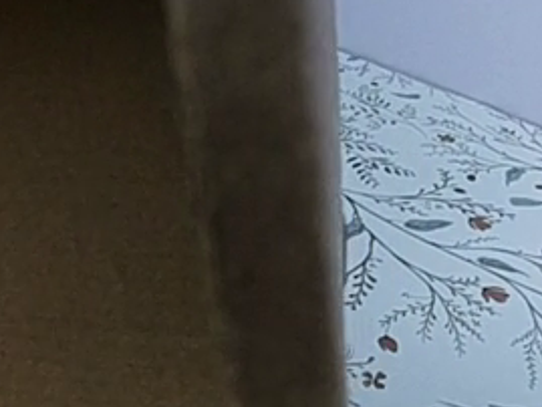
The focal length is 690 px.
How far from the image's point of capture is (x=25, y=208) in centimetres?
13.1

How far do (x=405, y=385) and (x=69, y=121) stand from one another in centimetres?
22.1

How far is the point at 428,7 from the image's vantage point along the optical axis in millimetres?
617

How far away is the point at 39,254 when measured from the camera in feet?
0.433

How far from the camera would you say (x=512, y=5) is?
543mm

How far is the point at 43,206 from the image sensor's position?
0.429ft

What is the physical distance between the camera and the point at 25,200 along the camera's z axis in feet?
0.430

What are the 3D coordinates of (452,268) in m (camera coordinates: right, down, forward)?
(0.102, 0.038, 0.380)

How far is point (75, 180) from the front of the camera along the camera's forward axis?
0.129 m

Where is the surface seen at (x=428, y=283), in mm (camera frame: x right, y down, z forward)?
(85, 44, 368)

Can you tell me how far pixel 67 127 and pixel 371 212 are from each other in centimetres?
32.2

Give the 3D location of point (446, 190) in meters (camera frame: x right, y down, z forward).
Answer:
(0.119, -0.008, 0.457)

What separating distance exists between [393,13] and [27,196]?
579 millimetres

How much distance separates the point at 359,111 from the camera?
1.893 feet

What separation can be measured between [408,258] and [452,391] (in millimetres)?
108

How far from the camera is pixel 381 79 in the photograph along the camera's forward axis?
2.127 feet
